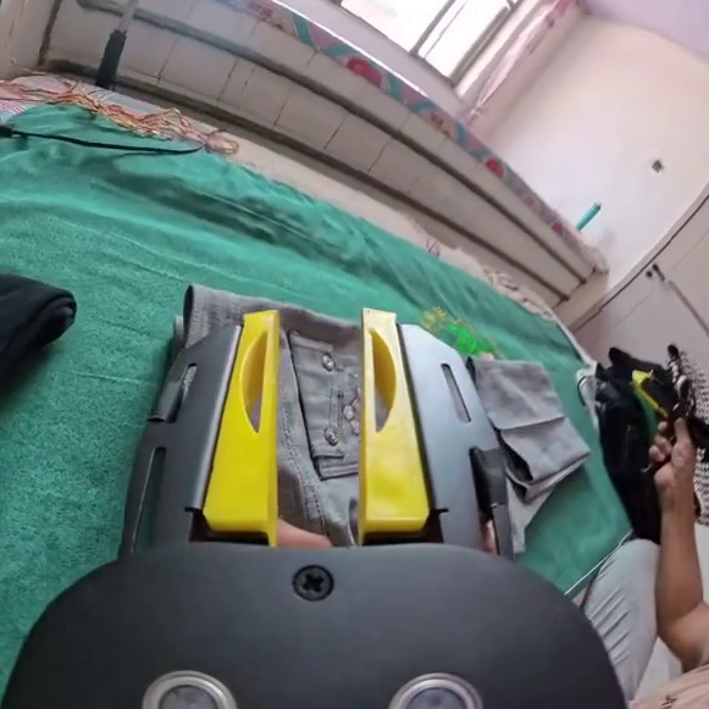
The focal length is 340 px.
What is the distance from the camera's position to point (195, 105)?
1246 mm

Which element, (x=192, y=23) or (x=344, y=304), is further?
(x=192, y=23)

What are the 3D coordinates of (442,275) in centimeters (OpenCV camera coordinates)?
(28.0, -24.6, 105.1)

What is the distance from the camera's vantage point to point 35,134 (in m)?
0.40

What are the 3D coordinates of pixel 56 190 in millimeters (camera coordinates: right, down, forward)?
(-506, -270, 402)

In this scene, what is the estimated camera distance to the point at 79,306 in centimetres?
34.2

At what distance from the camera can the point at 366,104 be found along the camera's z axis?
58.41 inches

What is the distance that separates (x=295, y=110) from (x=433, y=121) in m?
0.78

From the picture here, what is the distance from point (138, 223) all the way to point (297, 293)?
31.1cm

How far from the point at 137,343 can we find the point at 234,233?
353 millimetres

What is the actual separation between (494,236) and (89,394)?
2730 mm

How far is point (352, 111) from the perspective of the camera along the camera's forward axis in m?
1.50

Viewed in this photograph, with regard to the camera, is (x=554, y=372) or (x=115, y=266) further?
(x=554, y=372)

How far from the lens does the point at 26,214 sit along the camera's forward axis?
340 mm

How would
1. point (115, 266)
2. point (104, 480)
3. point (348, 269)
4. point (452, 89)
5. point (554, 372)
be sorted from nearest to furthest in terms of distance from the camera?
point (104, 480)
point (115, 266)
point (348, 269)
point (554, 372)
point (452, 89)

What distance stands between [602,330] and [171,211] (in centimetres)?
391.5

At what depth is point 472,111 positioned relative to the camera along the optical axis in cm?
392.9

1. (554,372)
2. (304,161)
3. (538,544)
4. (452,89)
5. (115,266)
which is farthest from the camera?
(452,89)

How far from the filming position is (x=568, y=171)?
11.184ft

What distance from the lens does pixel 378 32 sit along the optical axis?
2.99 metres

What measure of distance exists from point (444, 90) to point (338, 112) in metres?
3.56

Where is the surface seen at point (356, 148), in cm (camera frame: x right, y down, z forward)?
(3.1, -113.0, 168.4)
